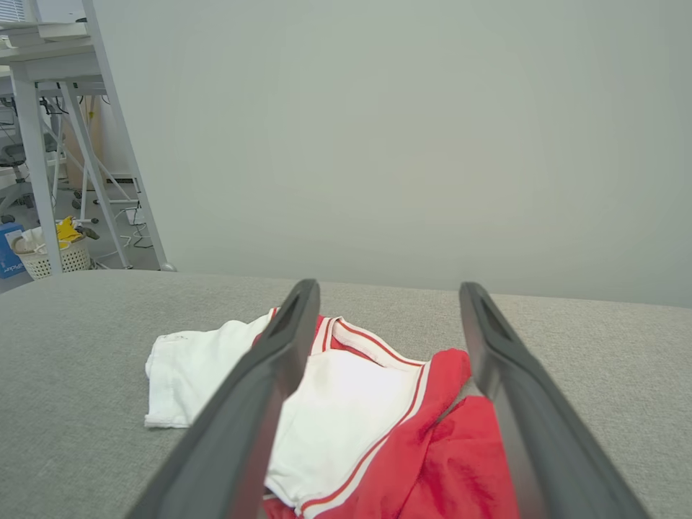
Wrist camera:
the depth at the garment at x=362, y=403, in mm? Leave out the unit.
267

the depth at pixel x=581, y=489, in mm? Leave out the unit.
50

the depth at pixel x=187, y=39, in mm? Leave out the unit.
650

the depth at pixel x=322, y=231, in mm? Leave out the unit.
725

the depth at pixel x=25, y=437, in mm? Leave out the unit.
289

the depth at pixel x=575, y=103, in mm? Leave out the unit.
492

